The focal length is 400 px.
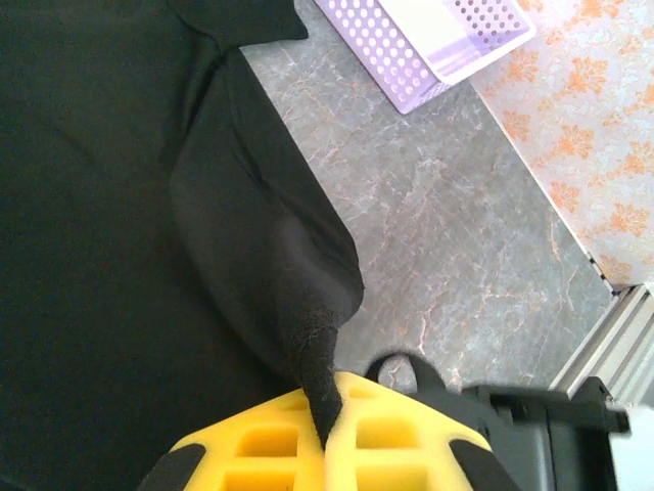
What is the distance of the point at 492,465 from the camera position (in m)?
0.058

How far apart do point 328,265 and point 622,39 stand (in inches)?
19.28

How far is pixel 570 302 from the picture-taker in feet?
1.785

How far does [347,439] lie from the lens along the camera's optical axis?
0.063 meters

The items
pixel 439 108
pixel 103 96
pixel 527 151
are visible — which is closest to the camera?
pixel 103 96

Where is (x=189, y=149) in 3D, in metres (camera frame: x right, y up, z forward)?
(-0.126, 0.092, 0.380)

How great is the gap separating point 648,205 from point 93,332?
0.710m

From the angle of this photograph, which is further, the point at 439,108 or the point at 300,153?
the point at 439,108

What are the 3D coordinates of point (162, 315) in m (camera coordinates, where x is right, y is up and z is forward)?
(-0.130, -0.056, 0.326)

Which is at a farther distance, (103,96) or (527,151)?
(527,151)

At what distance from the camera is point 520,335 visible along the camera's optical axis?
488 millimetres

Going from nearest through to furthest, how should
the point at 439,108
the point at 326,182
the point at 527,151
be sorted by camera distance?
the point at 326,182, the point at 439,108, the point at 527,151

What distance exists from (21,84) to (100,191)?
11.4cm

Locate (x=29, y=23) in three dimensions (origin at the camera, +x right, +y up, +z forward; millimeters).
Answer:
(-263, 200, 358)

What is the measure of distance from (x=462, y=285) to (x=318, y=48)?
13.34 inches

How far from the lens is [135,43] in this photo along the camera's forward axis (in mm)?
394

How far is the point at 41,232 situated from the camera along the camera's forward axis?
0.314 meters

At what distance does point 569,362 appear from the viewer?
0.509 metres

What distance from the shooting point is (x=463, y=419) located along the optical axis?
146 mm

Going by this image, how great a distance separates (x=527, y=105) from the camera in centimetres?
63.5

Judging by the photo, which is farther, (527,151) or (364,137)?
(527,151)

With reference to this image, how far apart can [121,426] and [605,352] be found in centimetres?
58.7

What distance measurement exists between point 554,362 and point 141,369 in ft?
1.545
